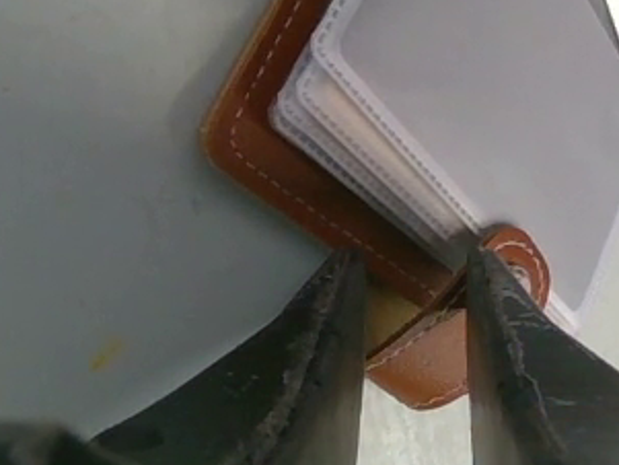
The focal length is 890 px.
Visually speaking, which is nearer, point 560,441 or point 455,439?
point 560,441

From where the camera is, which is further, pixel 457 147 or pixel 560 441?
pixel 457 147

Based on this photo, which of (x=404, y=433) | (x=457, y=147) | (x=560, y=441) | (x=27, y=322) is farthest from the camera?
(x=404, y=433)

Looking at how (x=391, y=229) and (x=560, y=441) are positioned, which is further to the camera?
(x=391, y=229)

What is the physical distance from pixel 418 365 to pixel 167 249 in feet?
0.175

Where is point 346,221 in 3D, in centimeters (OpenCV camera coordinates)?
(0.7, -0.2, 14.5)

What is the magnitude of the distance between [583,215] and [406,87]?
58 mm

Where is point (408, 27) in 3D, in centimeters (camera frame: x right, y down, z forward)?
(1.6, -3.2, 13.6)

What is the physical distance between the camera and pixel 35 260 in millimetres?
122

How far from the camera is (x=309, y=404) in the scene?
8.6cm

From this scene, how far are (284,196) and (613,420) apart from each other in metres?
0.072

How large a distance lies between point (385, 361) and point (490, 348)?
2.16 inches

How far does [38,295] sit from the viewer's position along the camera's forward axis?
0.123 m

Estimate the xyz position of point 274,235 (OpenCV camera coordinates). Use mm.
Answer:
(-5, 0, 144)

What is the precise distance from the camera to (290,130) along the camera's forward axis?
0.426 ft

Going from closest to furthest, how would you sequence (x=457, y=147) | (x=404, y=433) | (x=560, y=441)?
(x=560, y=441), (x=457, y=147), (x=404, y=433)

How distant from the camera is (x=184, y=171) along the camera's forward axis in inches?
5.21

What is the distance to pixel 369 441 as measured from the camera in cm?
16.7

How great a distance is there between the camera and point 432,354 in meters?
0.161

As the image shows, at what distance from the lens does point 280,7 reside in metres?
0.133

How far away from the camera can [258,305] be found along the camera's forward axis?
145 millimetres

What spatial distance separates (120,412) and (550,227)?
8.5 centimetres

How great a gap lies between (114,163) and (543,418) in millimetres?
72
